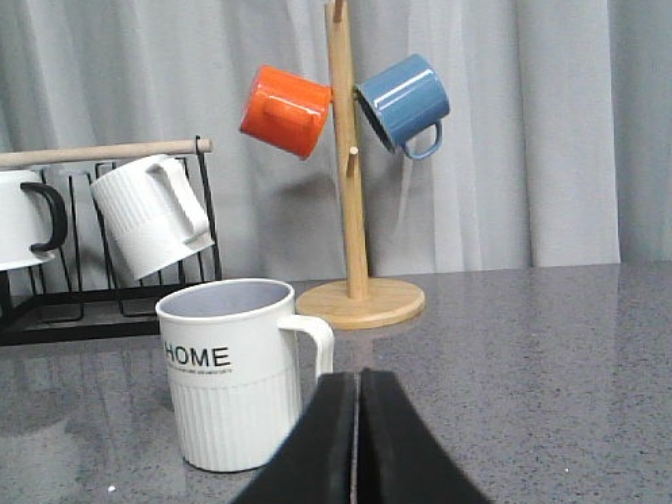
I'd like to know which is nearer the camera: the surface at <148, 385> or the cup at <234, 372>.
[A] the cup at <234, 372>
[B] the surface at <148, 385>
[A]

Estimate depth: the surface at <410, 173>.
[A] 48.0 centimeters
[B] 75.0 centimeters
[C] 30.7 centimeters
[B]

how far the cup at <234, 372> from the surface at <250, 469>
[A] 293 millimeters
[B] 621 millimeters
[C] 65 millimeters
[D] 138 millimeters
[C]

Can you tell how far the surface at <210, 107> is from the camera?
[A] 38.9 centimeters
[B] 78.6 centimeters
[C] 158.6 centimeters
[B]

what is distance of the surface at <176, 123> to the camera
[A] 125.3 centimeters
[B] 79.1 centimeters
[B]

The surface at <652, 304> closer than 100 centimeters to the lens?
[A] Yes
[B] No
[A]

